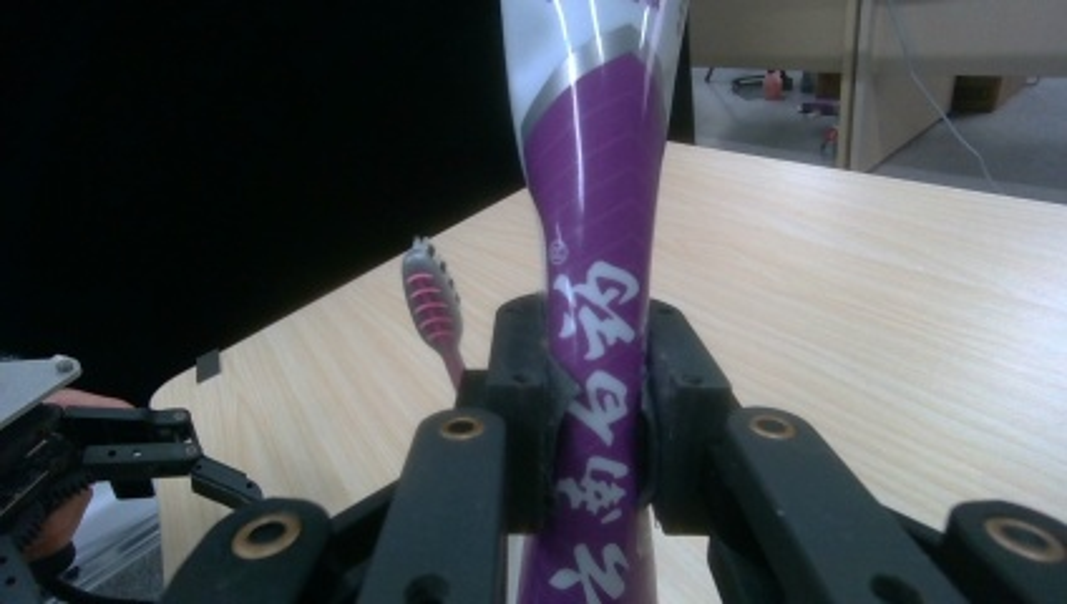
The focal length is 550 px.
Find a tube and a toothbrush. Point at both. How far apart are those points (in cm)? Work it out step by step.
Tube: pixel (590, 139), depth ≈ 8.2 cm
Toothbrush: pixel (431, 295), depth ≈ 14.6 cm
Difference in the image plane ≈ 4.2 cm
Depth difference = 14.6 - 8.2 = 6.4 cm
Straight-line distance = sqrt(difference in the image plane^2 + depth difference^2) = sqrt(4.2^2 + 6.4^2) = 7.7 cm
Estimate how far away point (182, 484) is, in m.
0.377
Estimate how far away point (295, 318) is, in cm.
53.0
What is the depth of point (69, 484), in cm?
25.5
